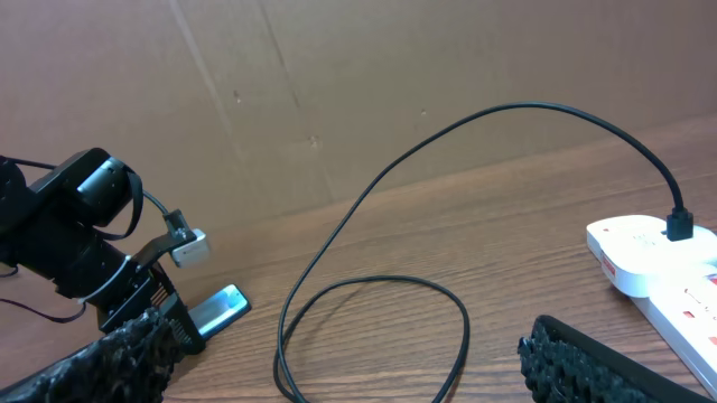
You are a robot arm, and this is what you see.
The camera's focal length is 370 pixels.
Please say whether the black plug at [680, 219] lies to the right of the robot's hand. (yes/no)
yes
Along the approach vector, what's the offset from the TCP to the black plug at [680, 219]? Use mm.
Roughly 168 millimeters ahead of the tips.
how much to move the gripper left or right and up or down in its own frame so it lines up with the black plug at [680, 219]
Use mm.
Move the gripper 242 millimeters right and 54 millimeters down.
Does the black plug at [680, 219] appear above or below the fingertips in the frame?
In the frame, the black plug at [680, 219] is above the fingertips.
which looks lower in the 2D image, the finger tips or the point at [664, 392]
The point at [664, 392] is lower in the 2D image.
